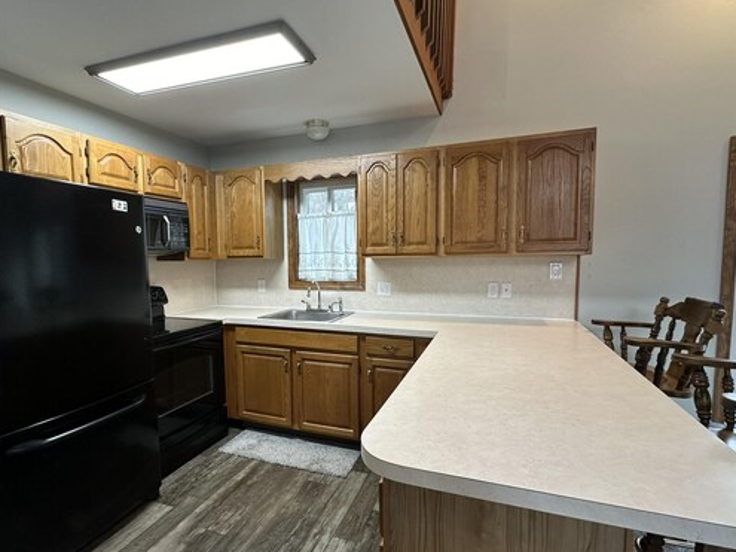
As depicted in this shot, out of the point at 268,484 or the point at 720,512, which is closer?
the point at 720,512

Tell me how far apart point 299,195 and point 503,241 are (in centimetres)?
178

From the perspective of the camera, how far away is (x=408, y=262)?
318cm

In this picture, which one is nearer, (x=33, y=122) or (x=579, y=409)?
(x=579, y=409)

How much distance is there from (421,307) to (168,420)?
1.95 m

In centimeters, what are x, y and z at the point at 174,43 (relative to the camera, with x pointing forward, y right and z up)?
(193, -95, 113)

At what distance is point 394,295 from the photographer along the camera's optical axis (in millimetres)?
3230

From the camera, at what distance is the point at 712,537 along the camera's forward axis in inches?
26.1

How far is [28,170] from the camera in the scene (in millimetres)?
2057

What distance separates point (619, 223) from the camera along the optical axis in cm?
289

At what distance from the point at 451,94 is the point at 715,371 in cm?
267

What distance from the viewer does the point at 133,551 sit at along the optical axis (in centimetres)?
175

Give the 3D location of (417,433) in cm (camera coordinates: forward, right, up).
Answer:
(100, 12, -40)

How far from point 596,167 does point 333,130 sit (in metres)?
1.97

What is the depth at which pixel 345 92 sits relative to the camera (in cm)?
259

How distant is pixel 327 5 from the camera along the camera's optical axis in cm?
170

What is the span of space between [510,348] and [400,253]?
1.12 m

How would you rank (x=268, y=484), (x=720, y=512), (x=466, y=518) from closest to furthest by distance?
1. (x=720, y=512)
2. (x=466, y=518)
3. (x=268, y=484)

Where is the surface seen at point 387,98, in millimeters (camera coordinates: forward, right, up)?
(2724, 118, 1182)

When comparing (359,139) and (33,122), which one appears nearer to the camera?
(33,122)

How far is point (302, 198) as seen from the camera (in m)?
3.49

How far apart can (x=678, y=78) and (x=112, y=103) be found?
3.74 meters

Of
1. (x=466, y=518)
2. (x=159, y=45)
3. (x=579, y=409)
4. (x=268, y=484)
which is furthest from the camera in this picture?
(x=268, y=484)
